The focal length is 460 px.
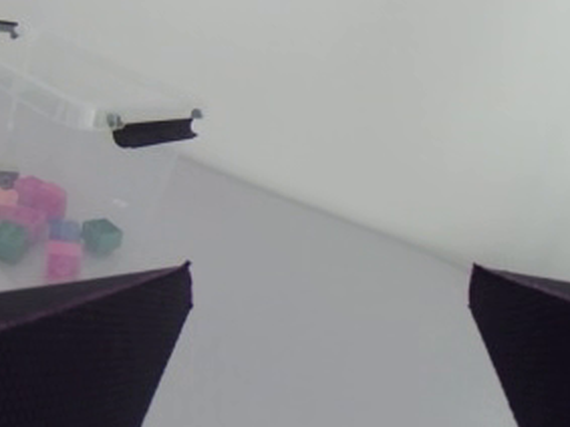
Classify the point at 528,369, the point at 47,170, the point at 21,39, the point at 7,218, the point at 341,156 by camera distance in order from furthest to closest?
the point at 341,156 → the point at 21,39 → the point at 7,218 → the point at 47,170 → the point at 528,369

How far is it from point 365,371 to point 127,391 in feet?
1.216

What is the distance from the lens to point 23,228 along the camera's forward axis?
1.095 ft

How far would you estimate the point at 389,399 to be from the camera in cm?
38.3

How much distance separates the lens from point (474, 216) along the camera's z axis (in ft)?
2.599

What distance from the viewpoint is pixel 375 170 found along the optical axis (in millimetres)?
789

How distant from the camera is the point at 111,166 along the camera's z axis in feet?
1.074

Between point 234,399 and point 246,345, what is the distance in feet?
0.235

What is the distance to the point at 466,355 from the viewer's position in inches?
19.33

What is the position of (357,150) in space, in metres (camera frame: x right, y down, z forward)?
(0.125, -0.109, 0.781)

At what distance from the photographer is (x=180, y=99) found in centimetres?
42.2

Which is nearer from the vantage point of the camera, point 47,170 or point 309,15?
point 47,170

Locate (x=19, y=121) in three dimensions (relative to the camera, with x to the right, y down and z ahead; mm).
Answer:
(-195, -60, 288)

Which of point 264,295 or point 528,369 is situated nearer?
point 528,369

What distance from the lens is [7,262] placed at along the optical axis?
36.0 centimetres

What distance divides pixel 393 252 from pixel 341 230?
0.307ft

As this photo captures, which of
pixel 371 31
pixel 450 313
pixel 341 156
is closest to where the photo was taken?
pixel 450 313

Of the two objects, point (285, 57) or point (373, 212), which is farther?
point (373, 212)

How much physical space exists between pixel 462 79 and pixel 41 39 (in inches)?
25.64

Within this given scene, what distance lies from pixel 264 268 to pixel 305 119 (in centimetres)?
33.1

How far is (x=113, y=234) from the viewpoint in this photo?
0.386 meters

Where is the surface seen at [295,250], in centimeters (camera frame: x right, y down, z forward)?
(1.3, 5.0, 61.7)

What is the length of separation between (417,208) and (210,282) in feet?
1.521
